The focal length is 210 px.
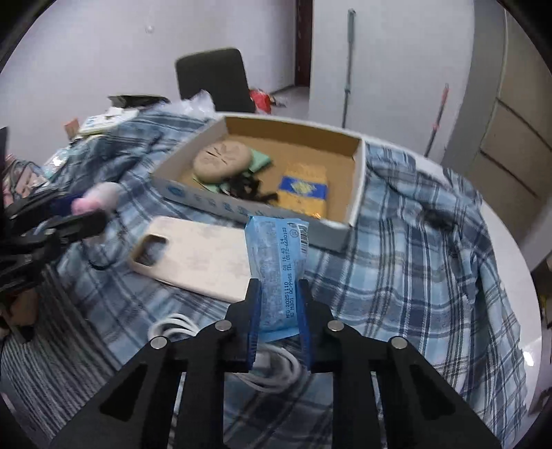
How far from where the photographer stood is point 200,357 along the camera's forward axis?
0.060 metres

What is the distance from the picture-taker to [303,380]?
125mm

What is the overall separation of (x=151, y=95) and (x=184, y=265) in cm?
56.7

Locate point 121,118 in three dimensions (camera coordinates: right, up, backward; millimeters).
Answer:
(-403, 293, -390)

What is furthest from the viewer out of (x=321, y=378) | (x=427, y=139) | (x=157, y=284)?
(x=427, y=139)

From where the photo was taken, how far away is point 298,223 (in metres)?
0.139

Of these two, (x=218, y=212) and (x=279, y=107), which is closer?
(x=218, y=212)

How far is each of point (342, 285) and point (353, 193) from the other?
4.36 inches

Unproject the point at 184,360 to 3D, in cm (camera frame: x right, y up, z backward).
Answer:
(-3.4, -4.8, -6.3)

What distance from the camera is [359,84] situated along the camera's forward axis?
37.78 inches

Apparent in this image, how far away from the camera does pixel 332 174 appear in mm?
276

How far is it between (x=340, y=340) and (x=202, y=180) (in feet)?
0.806

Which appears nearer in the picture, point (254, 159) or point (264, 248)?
point (264, 248)

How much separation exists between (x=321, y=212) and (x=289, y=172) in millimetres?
69

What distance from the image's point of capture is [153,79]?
122.8cm

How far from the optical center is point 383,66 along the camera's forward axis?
0.807m

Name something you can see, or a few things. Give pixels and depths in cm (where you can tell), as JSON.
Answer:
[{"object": "blue plastic-wrapped soft pack", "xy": [276, 263], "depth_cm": 12.7}, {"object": "cream phone case", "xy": [196, 256], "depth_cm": 18.5}, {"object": "coiled white cable", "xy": [276, 370]}]

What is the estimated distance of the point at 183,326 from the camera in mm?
147
